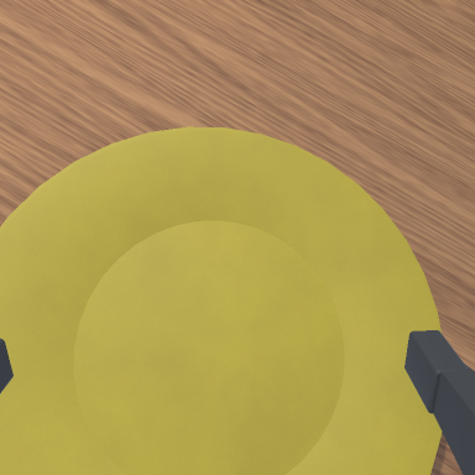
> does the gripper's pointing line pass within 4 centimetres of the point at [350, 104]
nope
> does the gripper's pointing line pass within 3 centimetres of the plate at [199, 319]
nope
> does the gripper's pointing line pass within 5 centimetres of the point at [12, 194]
nope
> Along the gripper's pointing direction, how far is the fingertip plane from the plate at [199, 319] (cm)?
9.1 centimetres
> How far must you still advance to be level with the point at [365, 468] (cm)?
5.3 centimetres
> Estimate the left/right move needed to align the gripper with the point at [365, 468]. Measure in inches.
right: 2.6 inches
